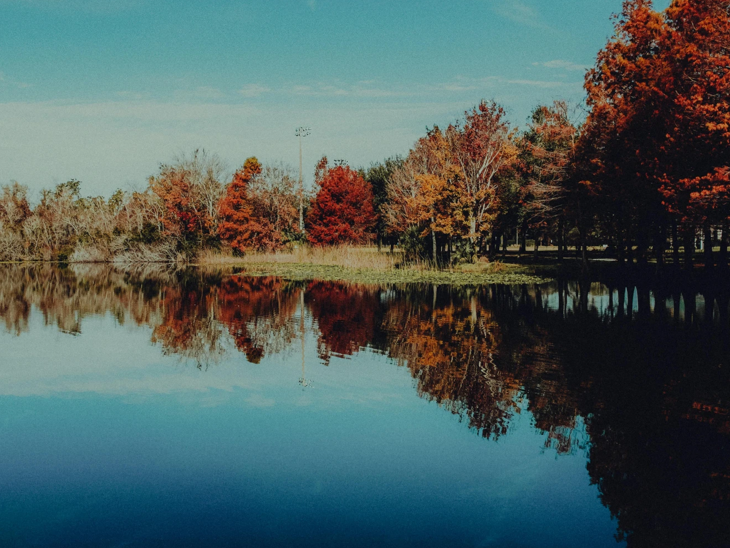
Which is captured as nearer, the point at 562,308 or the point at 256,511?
the point at 256,511

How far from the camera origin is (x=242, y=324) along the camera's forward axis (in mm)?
20659

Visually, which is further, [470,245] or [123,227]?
[123,227]

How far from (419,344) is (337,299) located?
1099 cm

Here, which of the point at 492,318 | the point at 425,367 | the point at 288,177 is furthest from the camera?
the point at 288,177

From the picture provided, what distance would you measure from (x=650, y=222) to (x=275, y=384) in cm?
2818

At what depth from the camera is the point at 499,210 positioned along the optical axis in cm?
4829

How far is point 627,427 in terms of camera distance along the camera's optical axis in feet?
32.2

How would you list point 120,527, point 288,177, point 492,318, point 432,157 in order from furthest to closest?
point 288,177 → point 432,157 → point 492,318 → point 120,527

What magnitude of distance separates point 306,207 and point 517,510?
55.7 m

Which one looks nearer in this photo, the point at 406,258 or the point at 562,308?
the point at 562,308

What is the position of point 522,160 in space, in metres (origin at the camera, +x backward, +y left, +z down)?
(-51.80, -11.32, -8.24)

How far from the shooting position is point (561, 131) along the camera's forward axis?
40.4m

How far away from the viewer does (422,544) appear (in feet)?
21.2

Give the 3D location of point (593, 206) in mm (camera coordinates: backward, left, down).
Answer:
(-38341, -12087, -3611)

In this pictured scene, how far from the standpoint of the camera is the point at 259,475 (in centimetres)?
808

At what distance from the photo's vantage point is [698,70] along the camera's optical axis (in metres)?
25.1

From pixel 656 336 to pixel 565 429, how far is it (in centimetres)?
891

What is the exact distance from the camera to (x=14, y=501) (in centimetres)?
726

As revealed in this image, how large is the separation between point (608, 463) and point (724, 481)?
3.91 ft

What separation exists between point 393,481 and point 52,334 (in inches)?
543

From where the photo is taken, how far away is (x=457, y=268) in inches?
1606

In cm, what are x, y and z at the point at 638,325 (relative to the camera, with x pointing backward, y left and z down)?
(-1984, -742, 138)
